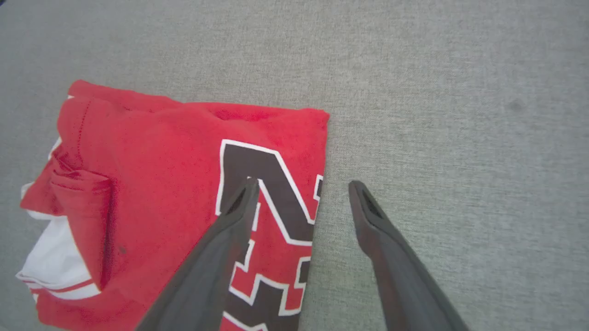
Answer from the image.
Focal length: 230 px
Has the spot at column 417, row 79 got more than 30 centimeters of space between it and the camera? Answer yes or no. No
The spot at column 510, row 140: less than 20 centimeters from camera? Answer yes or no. Yes
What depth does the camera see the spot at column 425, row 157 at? Roughly 13.5 centimeters from the viewpoint.
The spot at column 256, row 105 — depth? Estimated at 15.5 centimeters.
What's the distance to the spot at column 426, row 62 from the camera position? The depth is 15.0 centimeters.
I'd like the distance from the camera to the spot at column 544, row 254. I'd estimate 11.5 centimeters.
